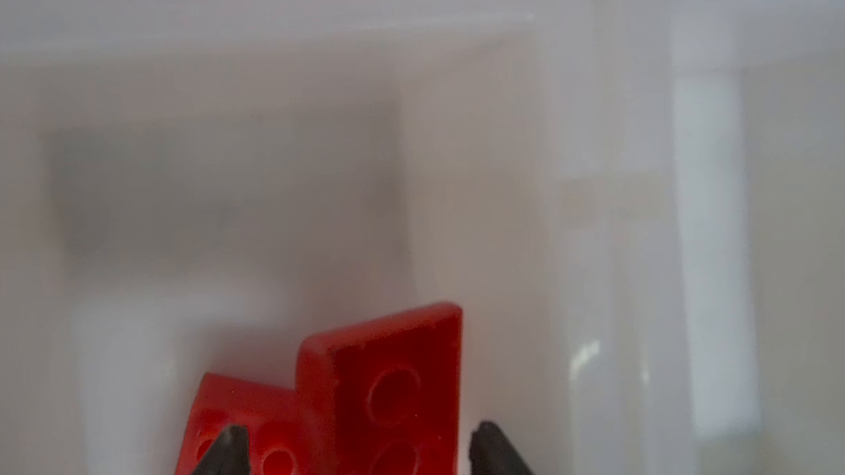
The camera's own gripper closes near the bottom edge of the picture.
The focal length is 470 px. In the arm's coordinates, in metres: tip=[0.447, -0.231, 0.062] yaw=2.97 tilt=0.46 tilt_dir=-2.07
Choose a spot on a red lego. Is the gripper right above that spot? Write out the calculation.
Red lego: pixel (376, 374)
Where the gripper would land: (364, 455)
Gap right in the image ~ 0.001 m
Gap up in the image ~ 0.018 m
Image right, in the arm's axes = (cos(yaw), sin(yaw)) = (cos(2.97), sin(2.97)) = (-0.985, 0.171)
Image up, in the arm's axes = (-sin(yaw), cos(yaw)) = (-0.171, -0.985)
Move = gap right * image right + gap up * image up = 0.001 * (-0.985, 0.171) + 0.018 * (-0.171, -0.985) = (-0.004, -0.018) m
Target = tip + move = (0.447, -0.231) + (-0.004, -0.018) = (0.443, -0.249) m
Distance to move = sqrt((-0.004)**2 + (-0.018)**2) = 0.018 m
Lined up (within 0.02 m)? 0.018 < 0.02, so yes
